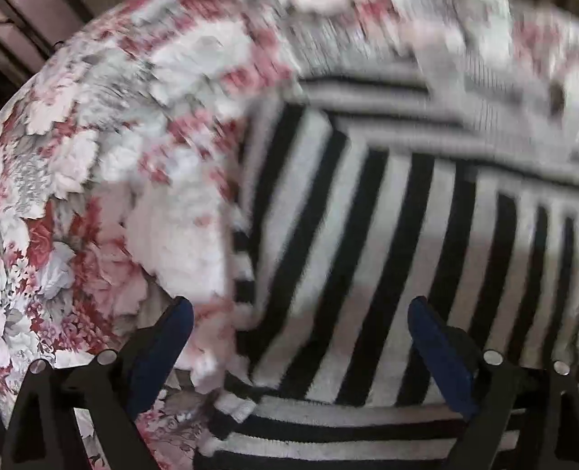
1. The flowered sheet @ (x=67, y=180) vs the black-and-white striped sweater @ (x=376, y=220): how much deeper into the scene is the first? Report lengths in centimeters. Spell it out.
five centimetres
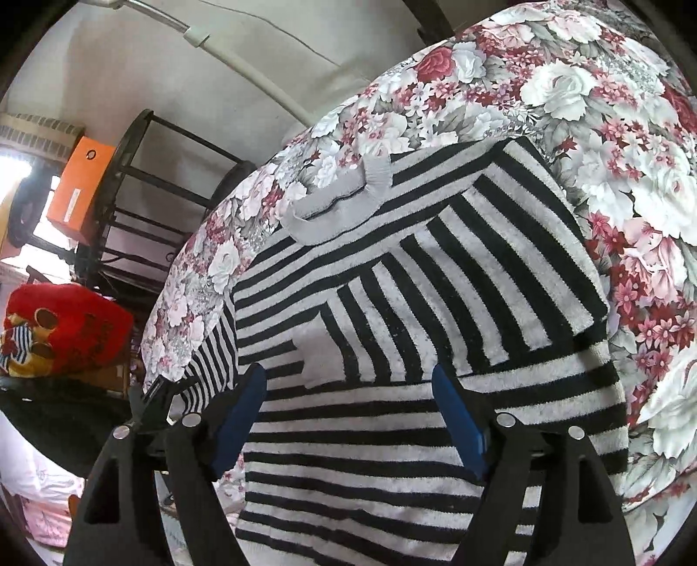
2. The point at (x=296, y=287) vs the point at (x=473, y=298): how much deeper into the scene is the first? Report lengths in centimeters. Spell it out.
thirteen centimetres
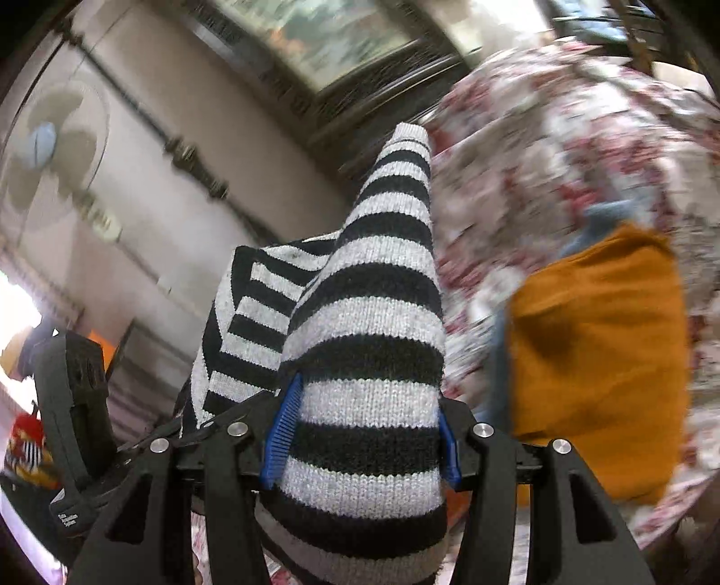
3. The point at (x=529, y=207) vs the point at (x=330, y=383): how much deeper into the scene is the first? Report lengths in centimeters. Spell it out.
twenty-one centimetres
